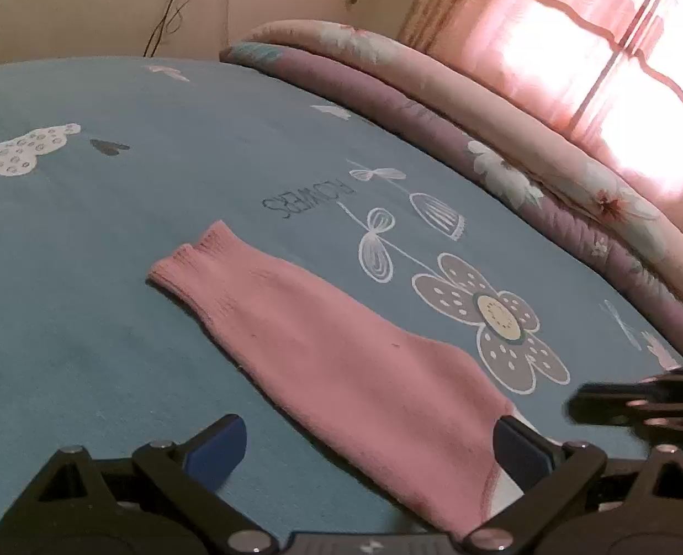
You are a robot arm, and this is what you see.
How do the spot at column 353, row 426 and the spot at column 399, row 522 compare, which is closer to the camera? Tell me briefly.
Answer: The nearer one is the spot at column 399, row 522.
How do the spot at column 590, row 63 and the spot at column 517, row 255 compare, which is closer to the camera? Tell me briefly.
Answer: The nearer one is the spot at column 517, row 255.
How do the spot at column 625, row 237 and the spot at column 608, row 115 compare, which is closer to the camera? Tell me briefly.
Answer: The nearer one is the spot at column 625, row 237.
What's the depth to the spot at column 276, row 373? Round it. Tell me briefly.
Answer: About 0.20 metres.
